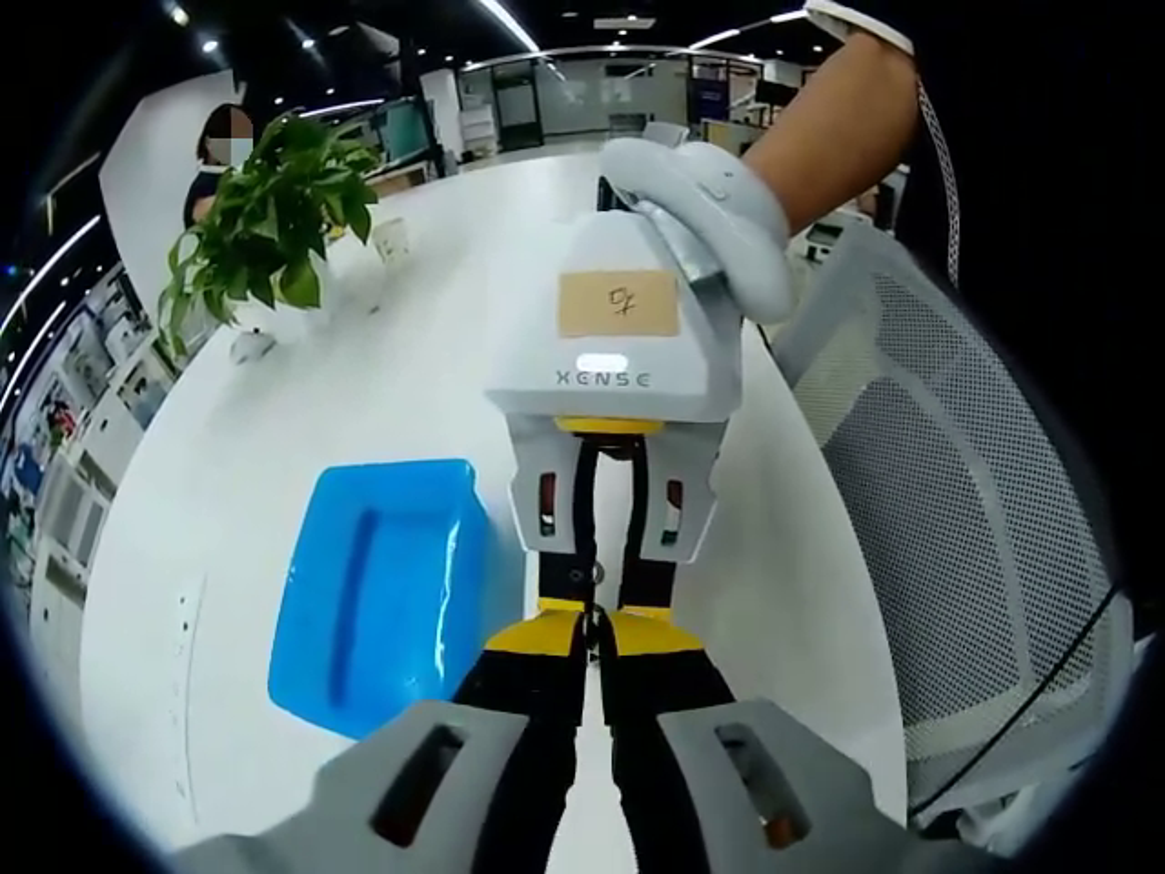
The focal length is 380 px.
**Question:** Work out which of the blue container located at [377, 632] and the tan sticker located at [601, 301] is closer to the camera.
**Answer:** The tan sticker.

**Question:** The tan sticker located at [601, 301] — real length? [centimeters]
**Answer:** 2.4 centimeters.

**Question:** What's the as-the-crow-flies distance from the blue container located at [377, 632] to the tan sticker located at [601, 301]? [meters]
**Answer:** 0.240 meters.

